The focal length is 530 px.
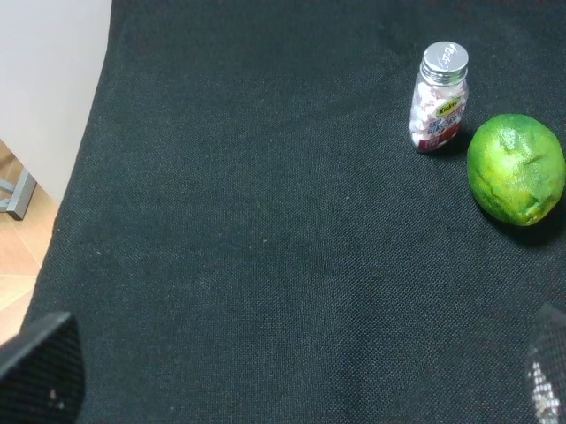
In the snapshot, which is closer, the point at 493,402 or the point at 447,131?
the point at 493,402

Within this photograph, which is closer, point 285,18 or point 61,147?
point 285,18

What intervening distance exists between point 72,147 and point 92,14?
27.3 cm

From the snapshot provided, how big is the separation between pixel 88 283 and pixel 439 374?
9.70 inches

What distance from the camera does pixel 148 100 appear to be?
48.7cm

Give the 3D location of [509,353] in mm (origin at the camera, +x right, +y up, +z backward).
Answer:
(42, -26, -102)

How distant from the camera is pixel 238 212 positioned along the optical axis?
41.1 centimetres

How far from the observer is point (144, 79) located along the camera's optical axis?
0.503 m

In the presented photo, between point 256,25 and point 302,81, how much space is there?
9.6cm

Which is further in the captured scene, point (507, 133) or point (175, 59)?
point (175, 59)

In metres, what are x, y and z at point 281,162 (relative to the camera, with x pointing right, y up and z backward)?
(-0.005, 0.042, -0.435)

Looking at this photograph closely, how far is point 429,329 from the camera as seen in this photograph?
0.351m

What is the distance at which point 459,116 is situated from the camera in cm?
40.7

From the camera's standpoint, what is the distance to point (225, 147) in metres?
0.449

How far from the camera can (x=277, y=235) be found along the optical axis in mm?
398

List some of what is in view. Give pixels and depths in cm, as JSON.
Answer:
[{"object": "green fruit", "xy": [515, 169], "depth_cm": 35.3}]

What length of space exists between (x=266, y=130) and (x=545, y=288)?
0.244 m

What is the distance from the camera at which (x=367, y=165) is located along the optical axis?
42.8 cm
